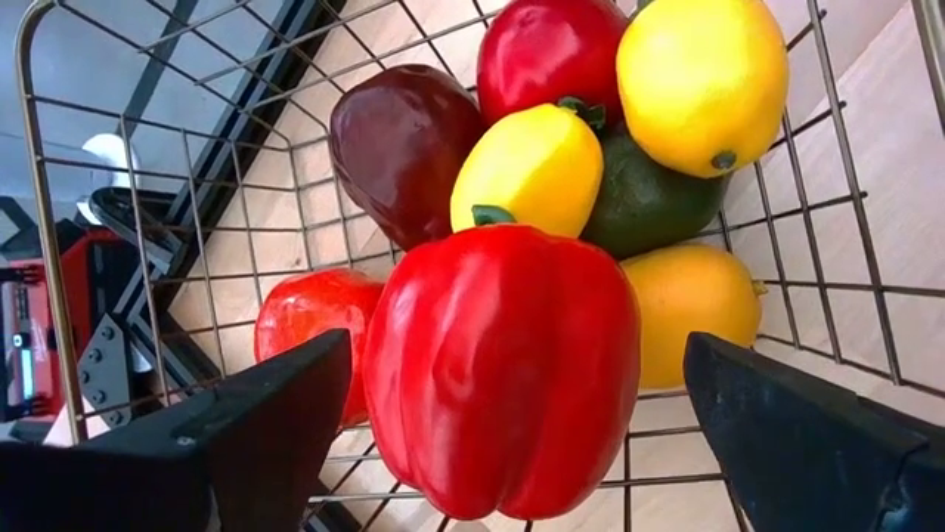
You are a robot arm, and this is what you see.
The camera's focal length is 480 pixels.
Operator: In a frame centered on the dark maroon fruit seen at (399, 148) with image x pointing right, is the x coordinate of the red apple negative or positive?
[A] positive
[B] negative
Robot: [A]
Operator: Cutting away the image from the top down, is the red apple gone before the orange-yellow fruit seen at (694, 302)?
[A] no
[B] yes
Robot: [B]
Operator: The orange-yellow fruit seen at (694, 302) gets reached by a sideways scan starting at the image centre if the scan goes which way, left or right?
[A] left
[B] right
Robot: [B]
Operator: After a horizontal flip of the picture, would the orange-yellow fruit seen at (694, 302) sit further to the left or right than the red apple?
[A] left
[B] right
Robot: [A]
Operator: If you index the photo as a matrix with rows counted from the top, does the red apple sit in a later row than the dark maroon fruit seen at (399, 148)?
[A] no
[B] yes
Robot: [A]
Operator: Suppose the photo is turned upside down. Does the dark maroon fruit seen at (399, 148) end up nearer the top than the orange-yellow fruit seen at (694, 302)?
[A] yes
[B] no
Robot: [B]
